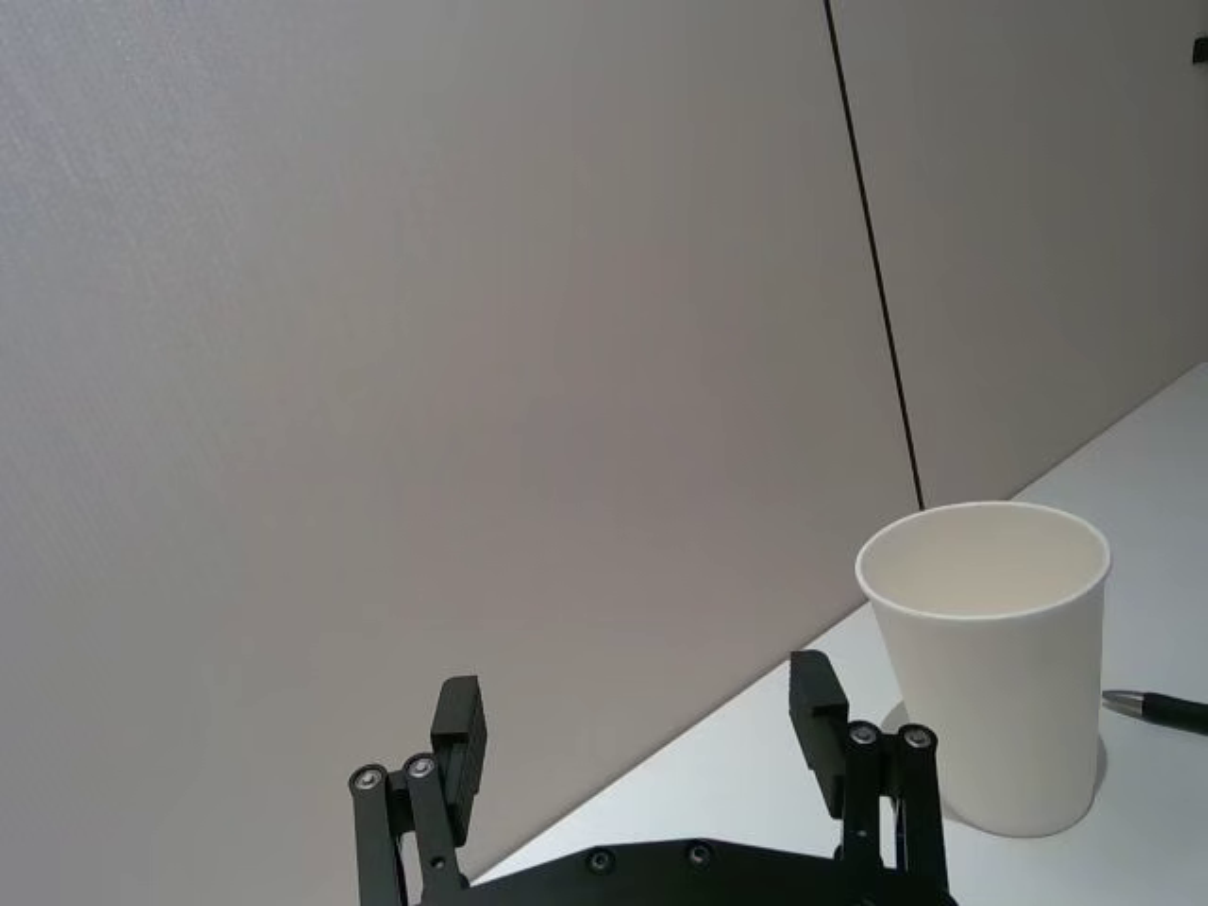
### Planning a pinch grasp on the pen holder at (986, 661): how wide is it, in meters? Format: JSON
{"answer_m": 0.074}

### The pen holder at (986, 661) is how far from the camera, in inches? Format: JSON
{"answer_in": 10.2}

